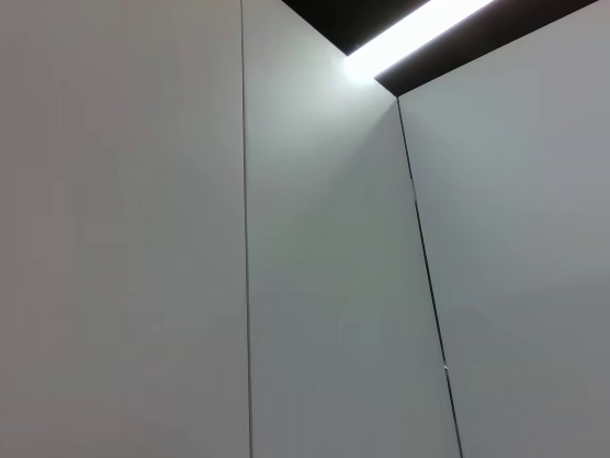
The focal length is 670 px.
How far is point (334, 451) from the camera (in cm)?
73.9
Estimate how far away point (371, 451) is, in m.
0.794
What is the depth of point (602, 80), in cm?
95.8
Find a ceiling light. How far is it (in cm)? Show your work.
Pixel: (382, 58)
Endpoints: (431, 0), (448, 28)
Size in pixels = √((448 - 431)² + (28 - 0)²) = 33 px
Real size ≈ 13.9 cm
Distance = focal length · real size / size in pixels = 670 · 13.9 / 33 = 282.2 cm
